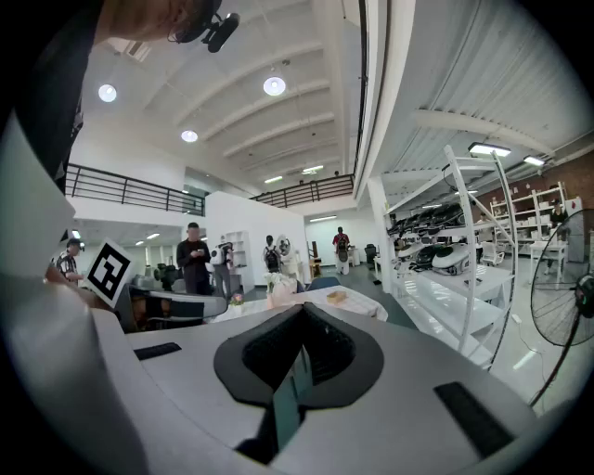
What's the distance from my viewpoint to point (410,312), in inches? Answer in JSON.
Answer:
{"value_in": 60.8}
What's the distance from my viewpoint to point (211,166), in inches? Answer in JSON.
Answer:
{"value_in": 206.8}
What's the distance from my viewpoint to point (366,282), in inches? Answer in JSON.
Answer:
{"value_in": 128.8}
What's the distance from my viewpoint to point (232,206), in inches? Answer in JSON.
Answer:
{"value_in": 170.9}
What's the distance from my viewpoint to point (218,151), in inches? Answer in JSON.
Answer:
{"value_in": 217.8}
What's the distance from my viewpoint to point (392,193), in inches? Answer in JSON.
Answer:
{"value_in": 158.9}
